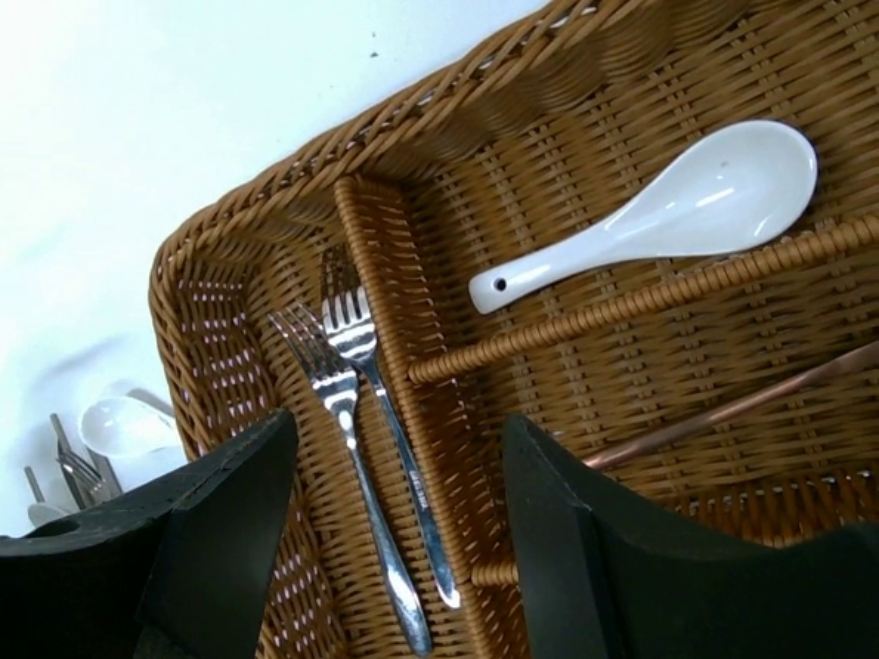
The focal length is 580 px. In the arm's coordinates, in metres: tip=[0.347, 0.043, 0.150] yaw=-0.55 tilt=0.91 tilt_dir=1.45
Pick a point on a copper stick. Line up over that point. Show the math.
Copper stick: at (761, 396)
Going straight down, the gripper lands at: (539, 375)
Gap right in the image: about 0.087 m
Gap up in the image: about -0.003 m
Image right, in the arm's axes = (cos(yaw), sin(yaw)) = (cos(-0.55), sin(-0.55)) = (0.853, -0.523)
Image up, in the arm's axes = (-sin(yaw), cos(yaw)) = (0.523, 0.853)
Move = gap right * image right + gap up * image up = 0.087 * (0.853, -0.523) + (-0.003) * (0.523, 0.853) = (0.073, -0.048) m
New position = tip + move = (0.347, 0.043) + (0.073, -0.048) = (0.420, -0.005) m
Distance to move = sqrt(0.073^2 + (-0.048)^2) = 0.087 m
Already lined up (within 0.02 m)? 0.087 >= 0.02, so no
